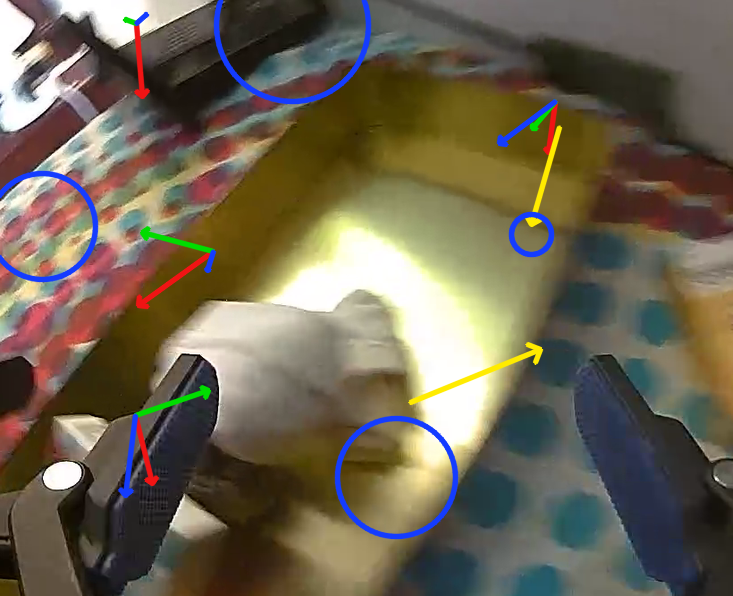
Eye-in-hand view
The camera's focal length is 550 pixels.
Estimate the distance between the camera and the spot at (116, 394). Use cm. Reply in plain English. 22.4 cm or so.
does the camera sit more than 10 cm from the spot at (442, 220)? yes
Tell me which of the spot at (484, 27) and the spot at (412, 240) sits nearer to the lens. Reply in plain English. Going with the spot at (412, 240).
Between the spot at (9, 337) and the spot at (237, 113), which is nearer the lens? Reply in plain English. The spot at (9, 337) is in front.
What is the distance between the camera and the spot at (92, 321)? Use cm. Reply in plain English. 28.0 cm, roughly.
